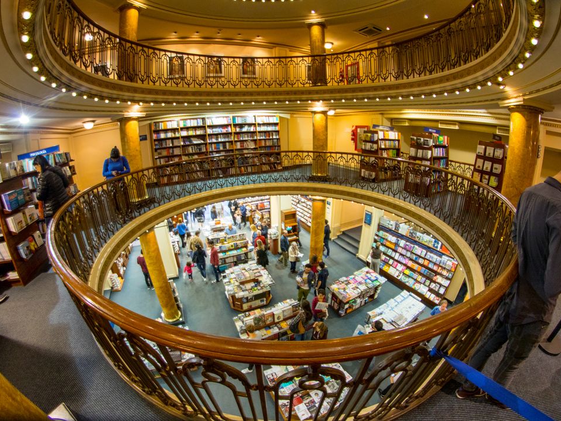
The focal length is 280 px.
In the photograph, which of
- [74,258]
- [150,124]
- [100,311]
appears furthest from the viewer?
[150,124]

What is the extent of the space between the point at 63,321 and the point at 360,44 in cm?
1301

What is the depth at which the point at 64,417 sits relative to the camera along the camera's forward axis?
1768 mm

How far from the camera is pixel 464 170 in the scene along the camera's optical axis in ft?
33.9

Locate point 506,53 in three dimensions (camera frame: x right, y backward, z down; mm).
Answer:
(2916, -3778, -2027)

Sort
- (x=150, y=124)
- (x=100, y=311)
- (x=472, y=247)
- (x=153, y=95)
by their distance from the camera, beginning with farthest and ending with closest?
(x=150, y=124), (x=153, y=95), (x=472, y=247), (x=100, y=311)

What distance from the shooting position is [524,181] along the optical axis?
5.71 metres

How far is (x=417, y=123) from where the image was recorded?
38.4 feet

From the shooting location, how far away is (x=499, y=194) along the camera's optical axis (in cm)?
378

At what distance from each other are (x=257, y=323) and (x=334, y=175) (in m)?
5.68

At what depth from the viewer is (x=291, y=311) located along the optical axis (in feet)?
24.5

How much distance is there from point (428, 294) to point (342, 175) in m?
4.68

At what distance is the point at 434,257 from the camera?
29.3 feet

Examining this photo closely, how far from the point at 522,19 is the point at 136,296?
34.4 ft

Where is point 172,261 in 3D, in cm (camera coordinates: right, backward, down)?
(-389, -986, 182)

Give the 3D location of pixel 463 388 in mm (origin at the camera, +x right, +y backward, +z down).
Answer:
(1166, -1857, 1143)

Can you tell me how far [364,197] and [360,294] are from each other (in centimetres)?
286

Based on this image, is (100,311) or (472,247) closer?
(100,311)

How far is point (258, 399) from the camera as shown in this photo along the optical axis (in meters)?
5.08

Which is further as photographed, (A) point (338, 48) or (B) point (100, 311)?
(A) point (338, 48)

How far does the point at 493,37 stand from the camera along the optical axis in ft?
17.3

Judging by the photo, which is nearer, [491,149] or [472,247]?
[472,247]

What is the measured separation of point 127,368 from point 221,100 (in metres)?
7.51
